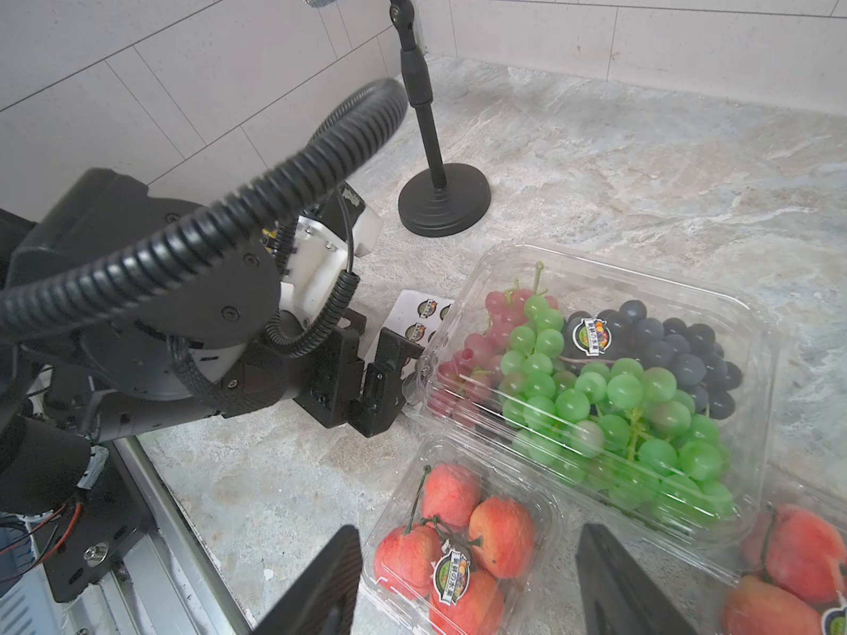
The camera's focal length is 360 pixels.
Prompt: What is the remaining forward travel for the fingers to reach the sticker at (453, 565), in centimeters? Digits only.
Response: 7.0

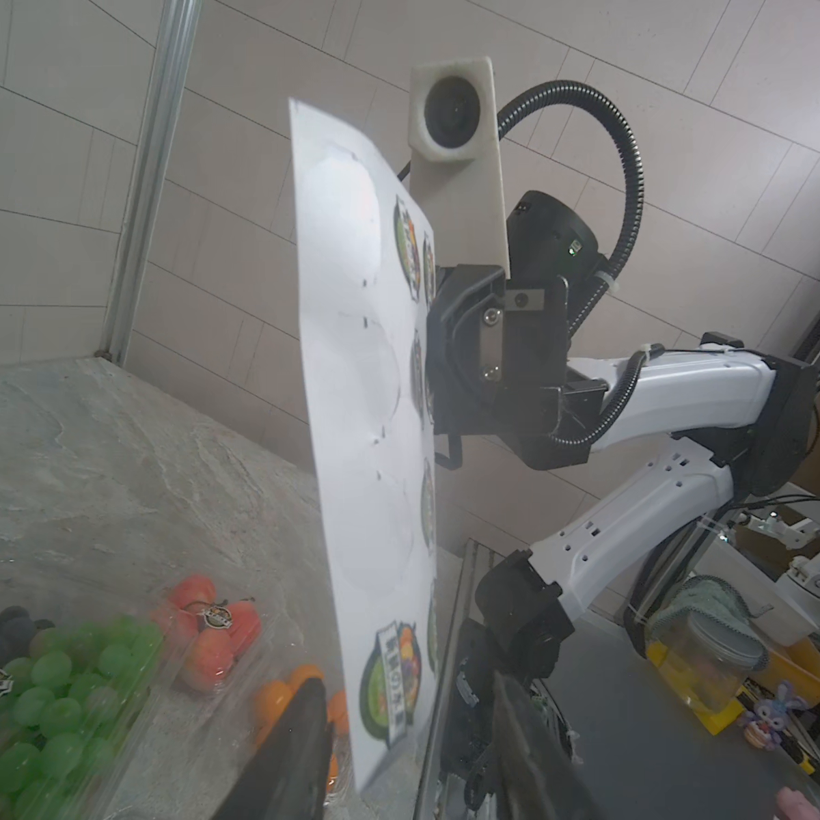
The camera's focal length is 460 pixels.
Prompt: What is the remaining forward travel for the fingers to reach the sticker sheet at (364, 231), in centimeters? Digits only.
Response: 3.5

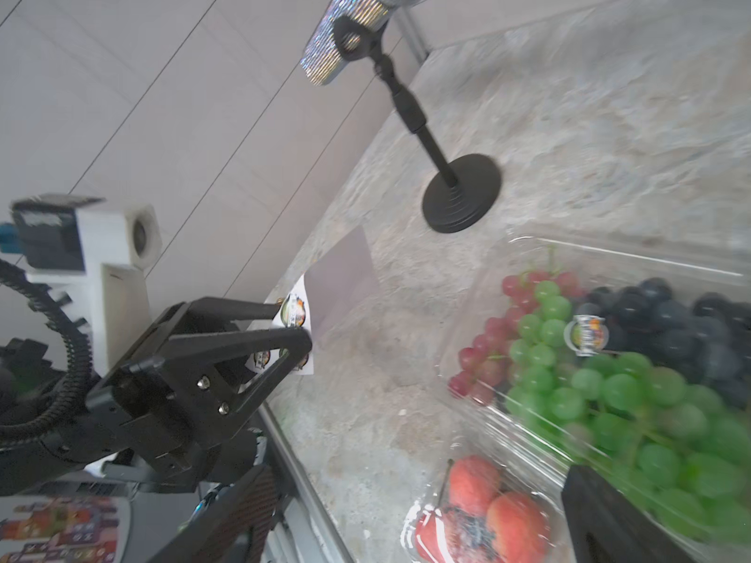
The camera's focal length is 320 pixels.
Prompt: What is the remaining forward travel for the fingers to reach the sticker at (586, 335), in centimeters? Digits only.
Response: 9.9

